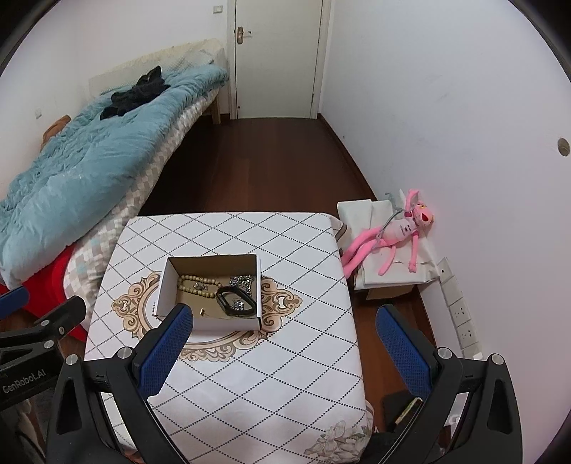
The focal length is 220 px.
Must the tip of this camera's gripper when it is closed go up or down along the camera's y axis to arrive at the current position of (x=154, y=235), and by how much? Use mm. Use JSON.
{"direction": "up", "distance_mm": 56}

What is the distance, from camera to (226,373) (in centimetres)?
31.4

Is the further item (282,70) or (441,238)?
(282,70)

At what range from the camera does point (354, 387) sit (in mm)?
304

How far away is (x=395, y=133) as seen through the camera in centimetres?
88.0

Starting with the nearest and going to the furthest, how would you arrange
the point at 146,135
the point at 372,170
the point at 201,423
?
1. the point at 201,423
2. the point at 146,135
3. the point at 372,170

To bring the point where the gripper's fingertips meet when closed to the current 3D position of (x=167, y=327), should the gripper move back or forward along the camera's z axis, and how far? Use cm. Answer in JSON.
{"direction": "back", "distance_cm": 4.7}

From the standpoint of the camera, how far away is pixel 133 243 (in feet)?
1.52

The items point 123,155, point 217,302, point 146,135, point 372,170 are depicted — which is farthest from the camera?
point 372,170

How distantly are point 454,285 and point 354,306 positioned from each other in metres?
0.42

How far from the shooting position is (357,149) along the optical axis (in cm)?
134.9

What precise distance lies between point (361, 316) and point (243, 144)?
1.53 metres

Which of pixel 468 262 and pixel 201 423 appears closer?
pixel 201 423

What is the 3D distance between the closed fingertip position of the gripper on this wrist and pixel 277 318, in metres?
0.27

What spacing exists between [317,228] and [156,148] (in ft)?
2.23

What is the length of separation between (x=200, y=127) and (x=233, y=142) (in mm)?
601

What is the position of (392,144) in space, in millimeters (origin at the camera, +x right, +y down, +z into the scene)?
(543, -490, 922)

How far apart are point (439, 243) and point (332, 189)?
2.610ft

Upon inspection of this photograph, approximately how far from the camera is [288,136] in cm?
178.8

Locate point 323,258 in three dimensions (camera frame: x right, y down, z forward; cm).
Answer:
(8.5, 3.4, 47.1)

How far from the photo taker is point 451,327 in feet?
1.93

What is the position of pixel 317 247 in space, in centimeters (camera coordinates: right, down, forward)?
(7.6, 1.2, 48.8)

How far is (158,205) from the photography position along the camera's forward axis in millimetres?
1172

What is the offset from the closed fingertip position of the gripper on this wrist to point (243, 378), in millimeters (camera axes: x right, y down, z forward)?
(-68, 188, 182)

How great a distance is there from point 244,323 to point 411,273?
68.0 centimetres

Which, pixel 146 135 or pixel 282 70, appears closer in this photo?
pixel 146 135

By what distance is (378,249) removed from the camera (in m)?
0.81
